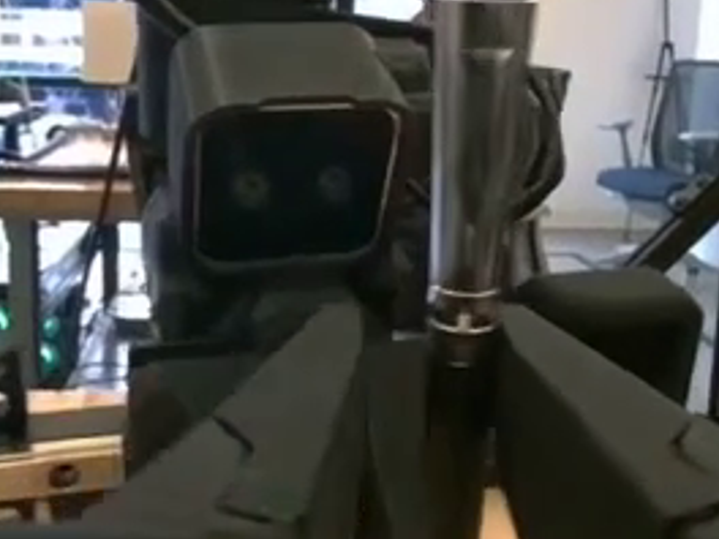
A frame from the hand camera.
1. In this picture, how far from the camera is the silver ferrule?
9.0 centimeters
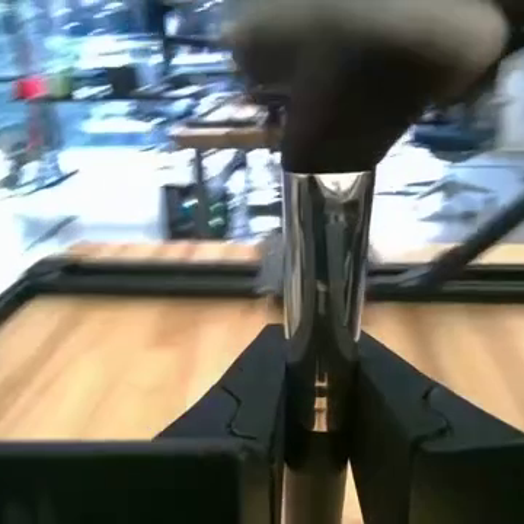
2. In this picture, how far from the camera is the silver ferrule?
7.2 centimeters
